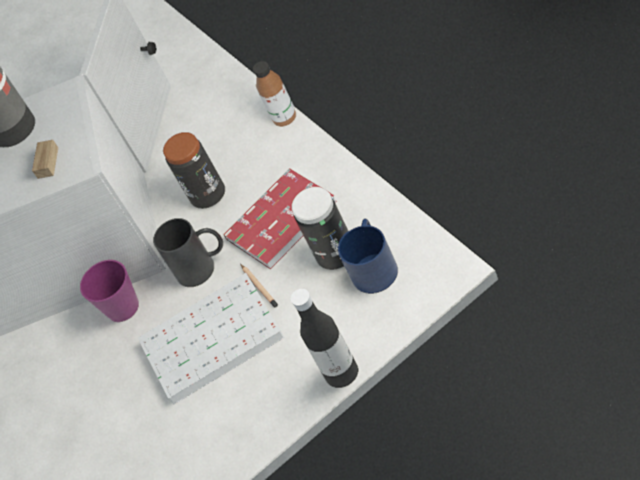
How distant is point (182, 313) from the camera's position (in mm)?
2630

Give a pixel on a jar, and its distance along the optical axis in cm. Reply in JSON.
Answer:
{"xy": [320, 225], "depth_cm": 251.0}

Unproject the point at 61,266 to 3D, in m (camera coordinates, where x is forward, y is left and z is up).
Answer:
(2.658, 0.463, -0.047)

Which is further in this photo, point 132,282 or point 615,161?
point 615,161

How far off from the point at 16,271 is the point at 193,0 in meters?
2.142

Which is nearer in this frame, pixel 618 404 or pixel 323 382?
pixel 323 382

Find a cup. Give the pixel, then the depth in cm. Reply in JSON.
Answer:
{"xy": [110, 290], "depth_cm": 271.3}

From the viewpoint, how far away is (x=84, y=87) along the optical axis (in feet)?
8.699

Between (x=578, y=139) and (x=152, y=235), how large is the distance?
1.502 m

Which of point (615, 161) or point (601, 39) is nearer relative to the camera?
point (615, 161)

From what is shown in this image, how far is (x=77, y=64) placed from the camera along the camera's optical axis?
10.321 ft

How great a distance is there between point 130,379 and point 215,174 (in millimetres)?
419

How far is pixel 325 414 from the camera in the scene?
2.445 meters

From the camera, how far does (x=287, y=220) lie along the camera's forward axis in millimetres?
2691

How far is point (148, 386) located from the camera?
2587 millimetres

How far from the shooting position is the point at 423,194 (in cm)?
389.0

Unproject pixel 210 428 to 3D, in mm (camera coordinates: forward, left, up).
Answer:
(2496, 184, -317)

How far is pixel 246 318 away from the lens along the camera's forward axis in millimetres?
2581

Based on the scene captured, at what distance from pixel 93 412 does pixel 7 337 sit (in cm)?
27.3
